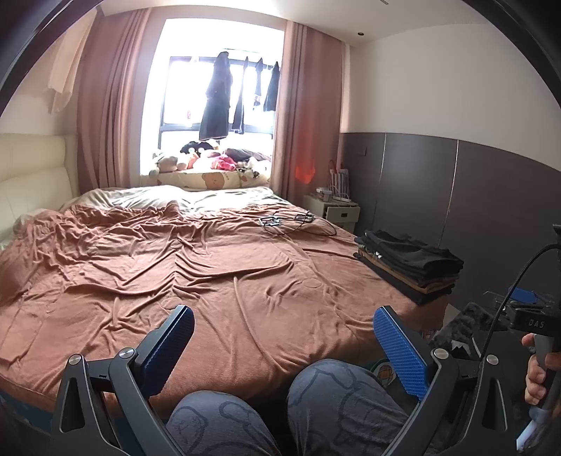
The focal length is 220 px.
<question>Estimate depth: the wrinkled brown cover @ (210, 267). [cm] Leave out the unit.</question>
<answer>66.0</answer>
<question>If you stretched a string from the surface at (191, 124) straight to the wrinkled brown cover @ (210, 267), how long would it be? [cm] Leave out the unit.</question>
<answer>234.3</answer>
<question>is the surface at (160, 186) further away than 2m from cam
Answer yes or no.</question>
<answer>No.</answer>
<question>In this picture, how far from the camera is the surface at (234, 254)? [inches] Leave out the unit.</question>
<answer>30.1</answer>
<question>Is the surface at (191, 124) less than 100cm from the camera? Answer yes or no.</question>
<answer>No.</answer>
